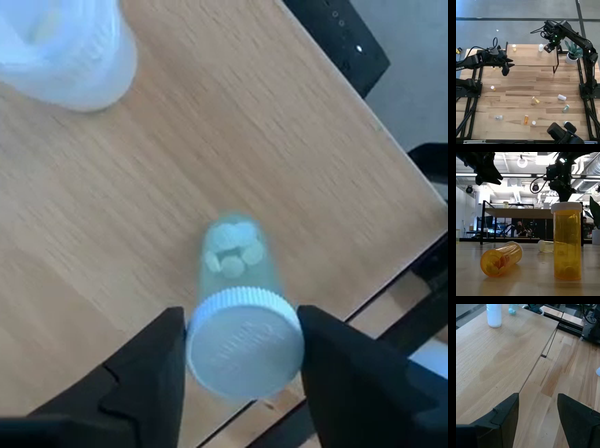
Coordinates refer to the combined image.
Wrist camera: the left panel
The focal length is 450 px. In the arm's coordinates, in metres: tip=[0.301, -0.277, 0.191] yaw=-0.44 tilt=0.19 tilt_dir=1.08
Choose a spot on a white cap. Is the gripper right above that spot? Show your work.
White cap: pixel (236, 323)
Going straight down, the gripper lands at: (247, 322)
Gap right in the image: about -0.004 m
Gap up in the image: about 0.005 m
Image right, in the arm's axes = (cos(yaw), sin(yaw)) = (cos(-0.44), sin(-0.44)) = (0.905, -0.426)
Image up, in the arm's axes = (-sin(yaw), cos(yaw)) = (0.426, 0.905)
Move = gap right * image right + gap up * image up = -0.004 * (0.905, -0.426) + 0.005 * (0.426, 0.905) = (-0.001, 0.006) m
Goal = tip + move = (0.301, -0.277) + (-0.001, 0.006) = (0.300, -0.271) m
Distance to move = sqrt((-0.001)^2 + 0.006^2) = 0.006 m
Lined up (within 0.02 m)? 0.006 < 0.02, so yes
